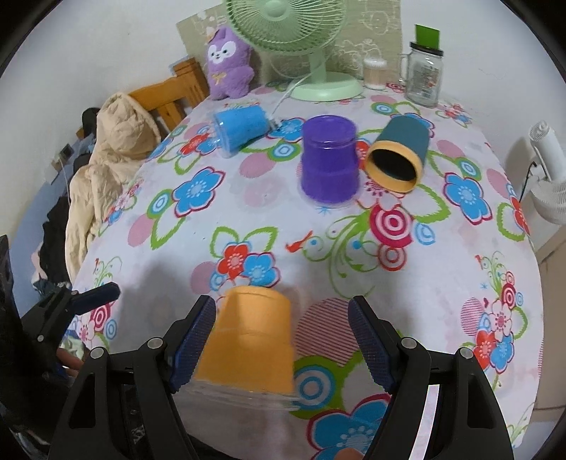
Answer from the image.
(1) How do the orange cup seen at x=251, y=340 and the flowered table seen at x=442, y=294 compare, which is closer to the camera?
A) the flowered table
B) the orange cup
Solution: B
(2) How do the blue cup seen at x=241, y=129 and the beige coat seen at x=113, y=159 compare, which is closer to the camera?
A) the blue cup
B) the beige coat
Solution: A
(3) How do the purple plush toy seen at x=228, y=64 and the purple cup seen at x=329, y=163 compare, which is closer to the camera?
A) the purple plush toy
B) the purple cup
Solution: B
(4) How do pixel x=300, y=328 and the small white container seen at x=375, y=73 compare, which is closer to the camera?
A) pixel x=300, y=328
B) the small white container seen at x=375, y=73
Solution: A
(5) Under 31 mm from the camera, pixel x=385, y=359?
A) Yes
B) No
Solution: B
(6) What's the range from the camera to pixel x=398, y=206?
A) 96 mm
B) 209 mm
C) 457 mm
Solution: B
